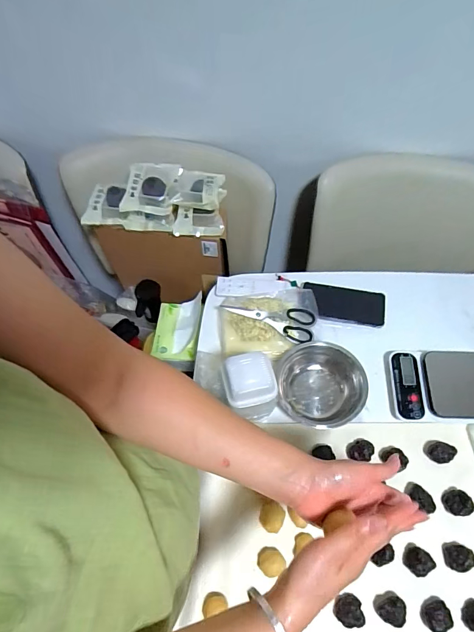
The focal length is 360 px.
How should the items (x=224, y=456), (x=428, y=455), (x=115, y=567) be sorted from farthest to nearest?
(x=428, y=455) > (x=224, y=456) > (x=115, y=567)

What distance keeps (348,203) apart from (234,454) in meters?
0.663

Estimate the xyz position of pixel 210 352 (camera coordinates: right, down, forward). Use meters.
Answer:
(-0.049, 0.075, 0.663)

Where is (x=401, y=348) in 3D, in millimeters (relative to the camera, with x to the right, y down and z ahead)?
(305, 68, 656)

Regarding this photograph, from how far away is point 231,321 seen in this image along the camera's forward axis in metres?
0.669

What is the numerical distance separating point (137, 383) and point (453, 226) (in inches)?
30.88

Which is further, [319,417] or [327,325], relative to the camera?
[327,325]

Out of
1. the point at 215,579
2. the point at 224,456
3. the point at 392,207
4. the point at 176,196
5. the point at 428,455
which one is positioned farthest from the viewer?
the point at 392,207

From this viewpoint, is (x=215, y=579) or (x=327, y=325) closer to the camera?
(x=215, y=579)

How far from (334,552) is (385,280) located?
568 mm

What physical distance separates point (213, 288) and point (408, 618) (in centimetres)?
63.6

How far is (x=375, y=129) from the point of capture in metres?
0.742

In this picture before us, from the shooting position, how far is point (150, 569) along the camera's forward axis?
11.45 inches

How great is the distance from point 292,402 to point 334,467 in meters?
0.270

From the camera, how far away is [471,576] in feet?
1.533

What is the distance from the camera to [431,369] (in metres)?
0.624

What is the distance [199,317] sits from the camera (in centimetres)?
75.8

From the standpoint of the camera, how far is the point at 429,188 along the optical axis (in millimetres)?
791

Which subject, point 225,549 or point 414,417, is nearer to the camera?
point 225,549

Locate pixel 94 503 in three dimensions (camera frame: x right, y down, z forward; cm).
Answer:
(-10.5, 13.8, 24.6)

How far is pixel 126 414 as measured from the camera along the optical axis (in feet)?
1.095

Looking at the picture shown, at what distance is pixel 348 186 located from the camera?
0.807 meters
